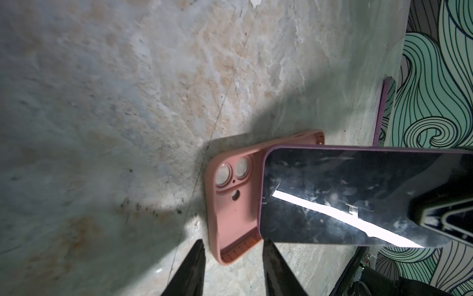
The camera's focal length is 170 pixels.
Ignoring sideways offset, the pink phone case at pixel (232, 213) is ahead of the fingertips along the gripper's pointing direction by twenty-nine millimetres.
